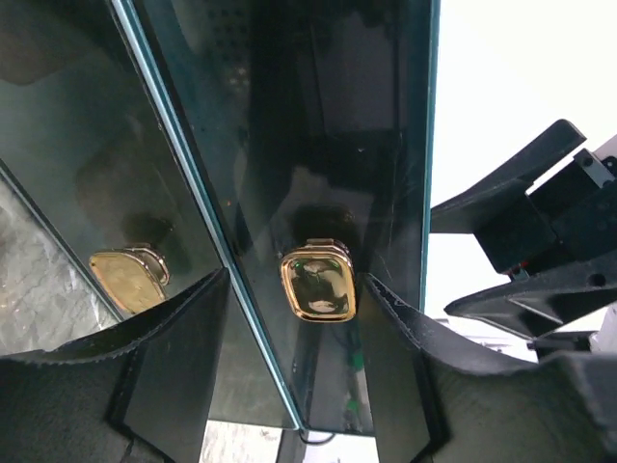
Seen from the camera, the brass latch seen at [318, 283] lies at a depth of 138 mm.
Seen from the camera, the spot at [334, 344] lies at a depth of 183 mm.
Seen from the camera, the spot at [299, 38] lies at a depth of 93 mm.
Seen from the camera, the spot at [17, 52] lies at a depth of 113 mm.
